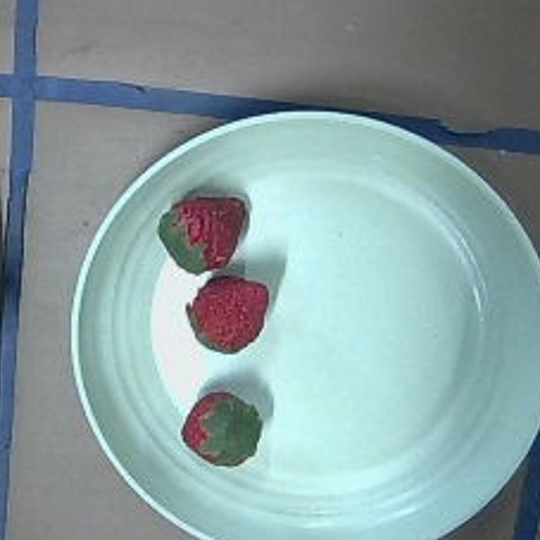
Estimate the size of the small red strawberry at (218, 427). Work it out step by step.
Physical size ~ 3.2 cm
Opposite edges: (191, 410), (255, 450)
Apparent size = sqrt((255 - 191)**2 + (450 - 410)**2) = 75 px
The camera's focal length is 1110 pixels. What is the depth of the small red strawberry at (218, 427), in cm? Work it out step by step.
Distance from the camera = focal length * physical size / apparent size = 1110 * 3.2 / 75 = 47.4 cm
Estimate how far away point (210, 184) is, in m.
0.46
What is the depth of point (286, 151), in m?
0.45
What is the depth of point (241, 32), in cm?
45.3
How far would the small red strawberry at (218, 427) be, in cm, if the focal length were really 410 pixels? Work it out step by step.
Distance from the camera = focal length * physical size / apparent size = 410 * 3.2 / 75 = 17.5 cm
